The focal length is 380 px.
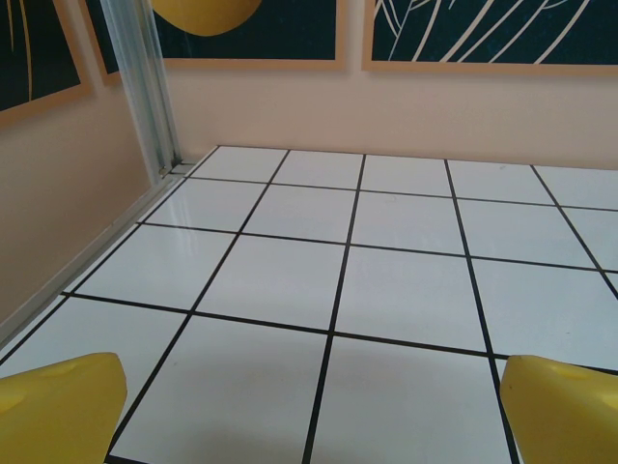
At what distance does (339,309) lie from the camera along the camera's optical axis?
269 millimetres

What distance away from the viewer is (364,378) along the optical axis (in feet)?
0.732

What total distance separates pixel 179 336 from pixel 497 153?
41.9 cm

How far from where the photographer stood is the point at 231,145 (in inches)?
20.80

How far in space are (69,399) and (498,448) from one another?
0.198 meters

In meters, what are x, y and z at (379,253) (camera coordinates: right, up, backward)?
(0.060, -0.016, -0.321)

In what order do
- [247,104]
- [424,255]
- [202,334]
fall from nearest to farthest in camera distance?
[202,334] < [424,255] < [247,104]

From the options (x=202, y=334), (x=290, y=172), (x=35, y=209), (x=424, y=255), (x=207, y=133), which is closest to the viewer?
(x=202, y=334)

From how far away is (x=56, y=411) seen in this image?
0.229 feet

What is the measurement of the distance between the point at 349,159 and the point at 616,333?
32.1cm

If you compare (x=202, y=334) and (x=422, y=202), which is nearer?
(x=202, y=334)

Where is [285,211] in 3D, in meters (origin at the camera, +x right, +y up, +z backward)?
(-0.022, 0.023, -0.382)

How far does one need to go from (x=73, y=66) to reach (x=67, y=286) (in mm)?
236

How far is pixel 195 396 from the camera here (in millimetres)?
216

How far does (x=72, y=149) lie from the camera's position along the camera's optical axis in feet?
1.272

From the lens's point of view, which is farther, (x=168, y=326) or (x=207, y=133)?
(x=207, y=133)

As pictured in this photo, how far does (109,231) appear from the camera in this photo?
0.383 m

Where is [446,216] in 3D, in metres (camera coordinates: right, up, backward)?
(0.135, 0.017, -0.368)

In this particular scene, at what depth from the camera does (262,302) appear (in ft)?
0.909

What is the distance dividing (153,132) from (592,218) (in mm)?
513

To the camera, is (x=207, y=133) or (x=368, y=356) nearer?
(x=368, y=356)

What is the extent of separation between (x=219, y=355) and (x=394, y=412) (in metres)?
0.109

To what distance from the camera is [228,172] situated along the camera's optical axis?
45.7 centimetres
